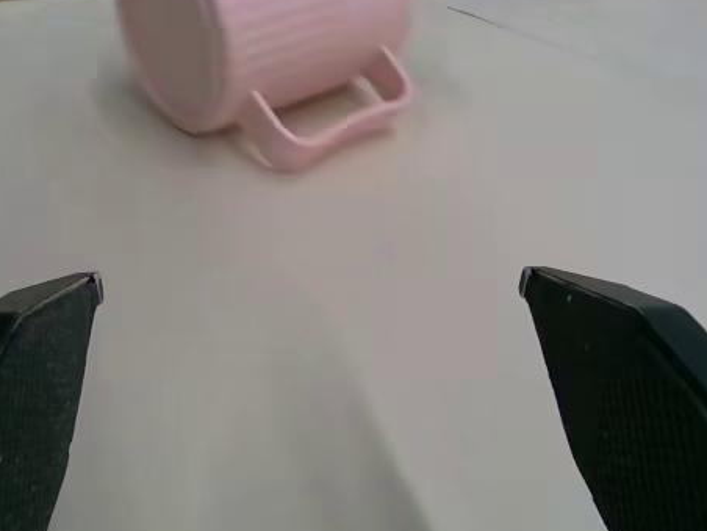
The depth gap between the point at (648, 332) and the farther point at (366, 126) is 17.4 cm.
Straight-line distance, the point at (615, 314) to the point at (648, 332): 0.6 cm.
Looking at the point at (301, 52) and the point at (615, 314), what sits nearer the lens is the point at (615, 314).
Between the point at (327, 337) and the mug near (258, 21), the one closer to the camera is the point at (327, 337).
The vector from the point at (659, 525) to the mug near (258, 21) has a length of 18.6 cm.
